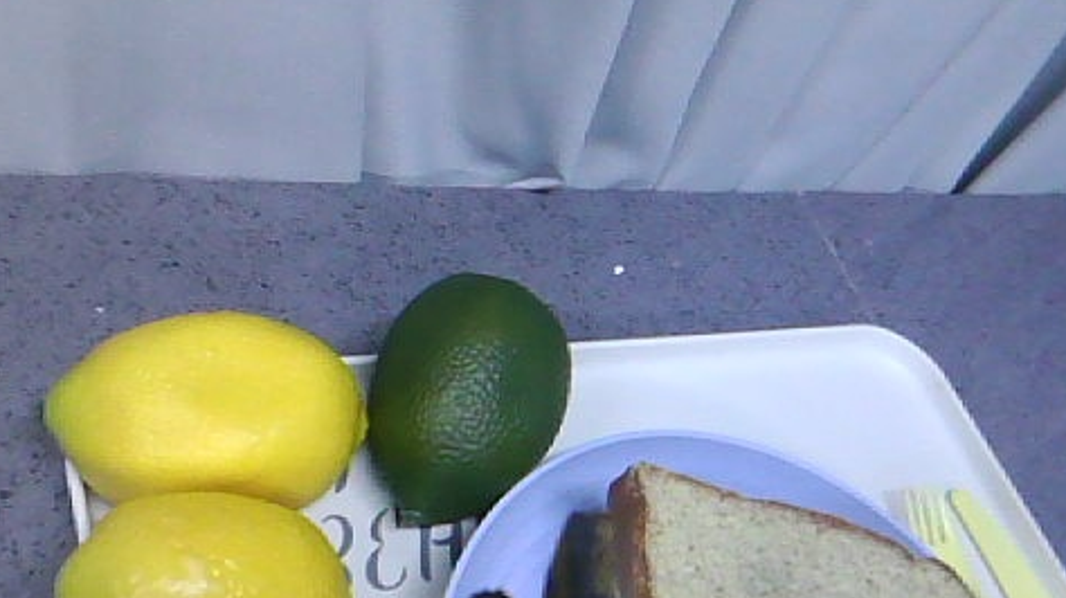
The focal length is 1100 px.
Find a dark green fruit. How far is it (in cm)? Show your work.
Location: (471, 390)
Opposite edges: (438, 525), (494, 278)
Apparent size = √((494 − 438)² + (525 − 278)²) = 253 px
Actual size ≈ 8.3 cm
Depth = focal length × actual size ÷ apparent size = 1100 × 8.3 ÷ 253 = 36.1 cm
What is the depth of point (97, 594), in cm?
26.9
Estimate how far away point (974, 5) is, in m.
0.479
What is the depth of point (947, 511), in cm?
47.7
